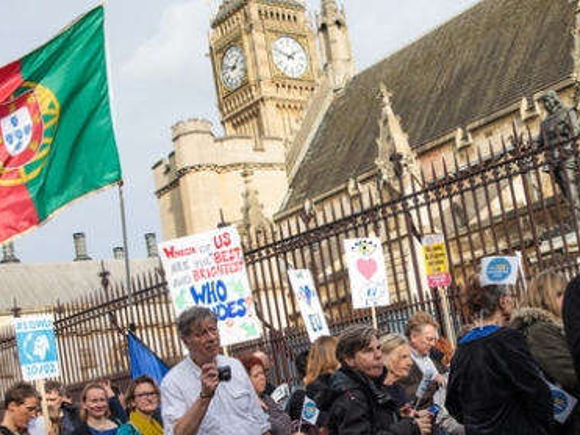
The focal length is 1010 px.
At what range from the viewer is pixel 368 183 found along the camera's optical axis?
31.3 m

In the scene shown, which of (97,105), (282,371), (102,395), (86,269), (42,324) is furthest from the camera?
(86,269)

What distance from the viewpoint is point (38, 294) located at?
57.7 m

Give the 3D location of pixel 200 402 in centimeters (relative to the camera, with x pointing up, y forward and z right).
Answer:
(-92, 509, -44)

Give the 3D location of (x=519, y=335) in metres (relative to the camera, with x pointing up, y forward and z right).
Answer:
(-0.55, 4.57, 1.06)

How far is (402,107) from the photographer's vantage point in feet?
111

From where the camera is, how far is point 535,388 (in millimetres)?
4462

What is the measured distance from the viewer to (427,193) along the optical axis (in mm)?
10055

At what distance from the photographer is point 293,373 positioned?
13648mm

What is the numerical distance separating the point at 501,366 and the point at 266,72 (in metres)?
62.8

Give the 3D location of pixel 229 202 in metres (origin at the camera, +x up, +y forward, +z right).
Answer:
(0.67, 45.81, -2.69)

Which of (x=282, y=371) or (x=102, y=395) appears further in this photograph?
(x=282, y=371)

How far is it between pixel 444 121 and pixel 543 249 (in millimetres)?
16974

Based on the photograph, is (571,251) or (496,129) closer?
(571,251)

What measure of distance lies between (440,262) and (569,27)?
62.6ft

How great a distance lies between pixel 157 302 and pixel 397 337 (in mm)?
8284

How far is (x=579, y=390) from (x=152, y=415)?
8.81 ft

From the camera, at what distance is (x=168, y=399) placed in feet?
17.7

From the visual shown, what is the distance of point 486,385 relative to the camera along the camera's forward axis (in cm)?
458

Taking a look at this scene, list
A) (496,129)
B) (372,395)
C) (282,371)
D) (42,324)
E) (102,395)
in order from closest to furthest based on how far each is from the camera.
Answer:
(372,395), (102,395), (42,324), (282,371), (496,129)

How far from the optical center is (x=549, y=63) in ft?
87.6

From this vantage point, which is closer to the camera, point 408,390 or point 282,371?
point 408,390

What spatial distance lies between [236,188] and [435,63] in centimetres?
1499
